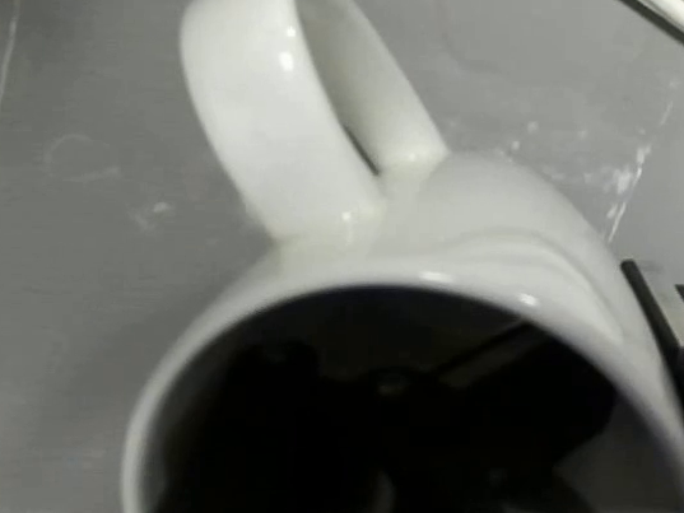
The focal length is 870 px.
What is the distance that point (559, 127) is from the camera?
209 millimetres

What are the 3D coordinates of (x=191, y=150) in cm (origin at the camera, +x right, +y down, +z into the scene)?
(-3.0, -2.2, 18.2)

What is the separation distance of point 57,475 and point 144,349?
1.30 inches

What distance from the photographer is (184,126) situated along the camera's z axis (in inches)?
7.09

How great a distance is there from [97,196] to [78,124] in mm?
15

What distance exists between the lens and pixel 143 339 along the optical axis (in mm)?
194

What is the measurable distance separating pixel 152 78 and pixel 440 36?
62 millimetres

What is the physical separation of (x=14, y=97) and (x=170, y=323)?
0.057m

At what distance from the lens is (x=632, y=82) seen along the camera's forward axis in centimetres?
21.1

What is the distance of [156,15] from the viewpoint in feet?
0.559

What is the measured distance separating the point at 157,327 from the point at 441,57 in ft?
0.281

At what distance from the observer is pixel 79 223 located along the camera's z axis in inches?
7.11

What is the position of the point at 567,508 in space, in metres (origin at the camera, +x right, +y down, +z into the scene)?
(0.023, 0.026, 0.089)

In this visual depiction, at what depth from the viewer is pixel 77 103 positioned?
0.172 m

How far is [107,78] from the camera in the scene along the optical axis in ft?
0.564

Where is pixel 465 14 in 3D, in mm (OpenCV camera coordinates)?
(28, -54, 190)

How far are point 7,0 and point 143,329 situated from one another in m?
0.071

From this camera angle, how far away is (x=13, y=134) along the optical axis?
170 millimetres
